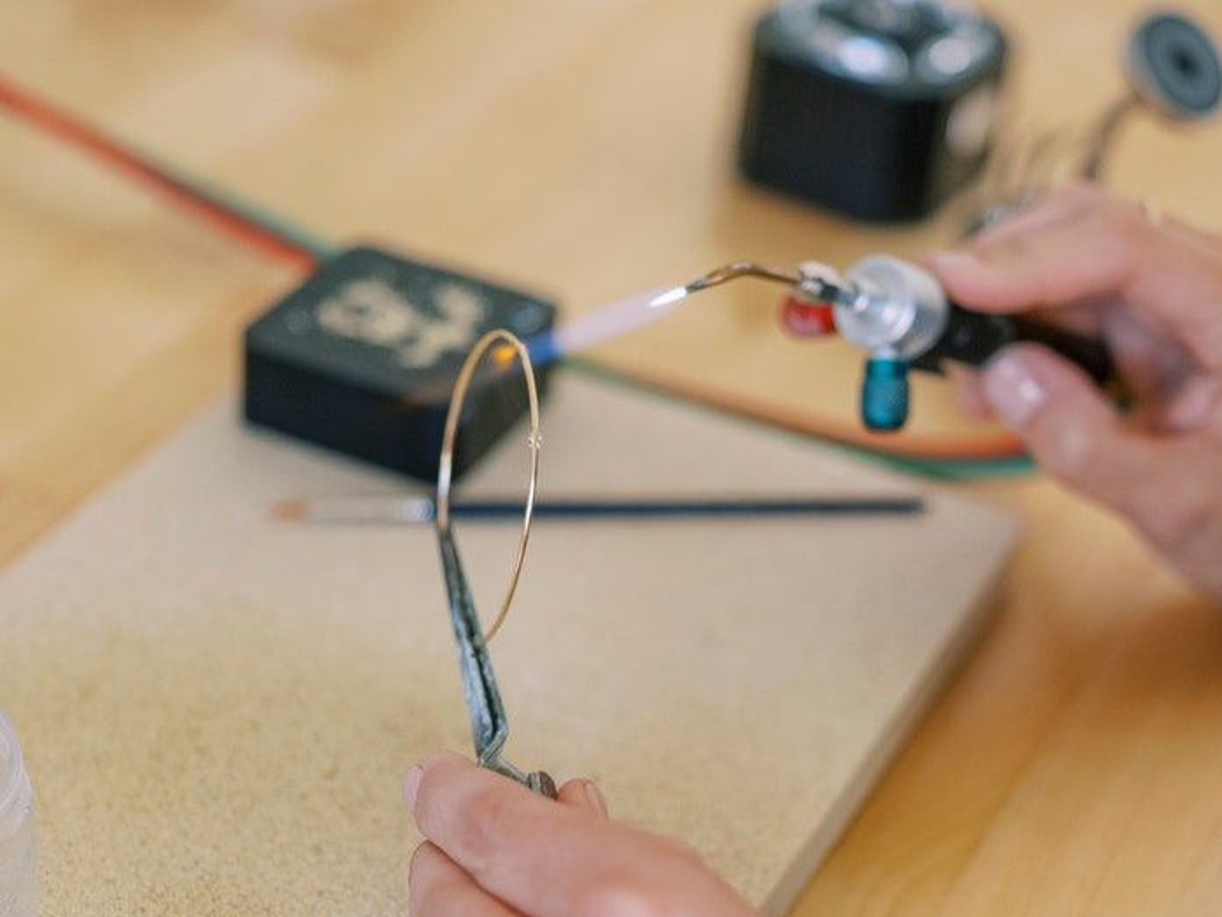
What's the 3D distance the paintbrush at (577,511) to the soldering block at (388,362)? Tell me briefly.
Close to 65mm.
Quick one: depth of the cross-locking tweezers? Tell me briefly.
Maybe 653mm.
The black torch handle is how far from the camera? Answer in a sentence.
It's about 748mm away.
If I'm looking through this camera, how far away is the soldering block at (388,362)? Answer in a sentence.
Its depth is about 758mm.
